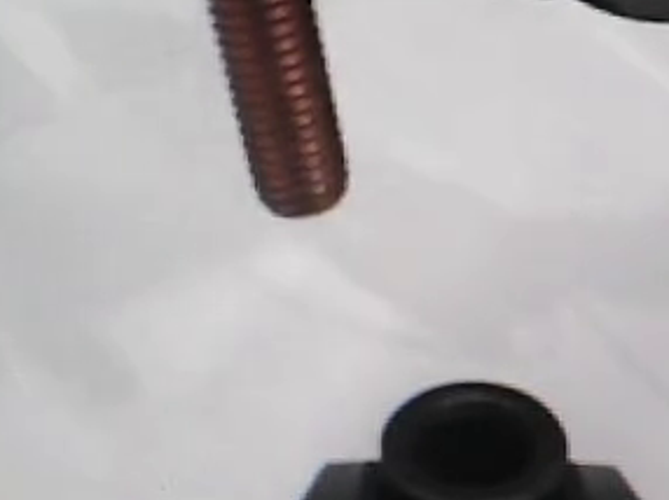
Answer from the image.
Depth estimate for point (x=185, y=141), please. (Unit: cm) roughly 40.3 cm
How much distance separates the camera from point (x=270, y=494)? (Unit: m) roughly 0.311 m
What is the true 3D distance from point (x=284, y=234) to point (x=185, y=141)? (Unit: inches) roughly 1.9 in
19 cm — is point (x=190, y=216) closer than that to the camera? no
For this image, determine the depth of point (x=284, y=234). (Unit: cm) roughly 39.0 cm
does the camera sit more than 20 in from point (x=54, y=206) no
